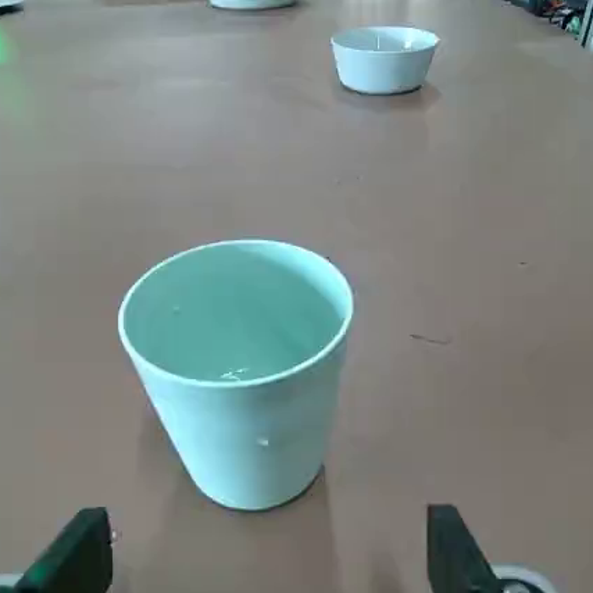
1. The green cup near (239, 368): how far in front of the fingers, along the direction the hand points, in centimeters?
8.8
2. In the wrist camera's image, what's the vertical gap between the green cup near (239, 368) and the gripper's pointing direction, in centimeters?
2.3 up
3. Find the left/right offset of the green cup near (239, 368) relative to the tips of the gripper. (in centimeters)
2.0 left
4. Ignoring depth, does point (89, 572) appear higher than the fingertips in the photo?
no
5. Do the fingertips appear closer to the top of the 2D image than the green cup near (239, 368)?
no
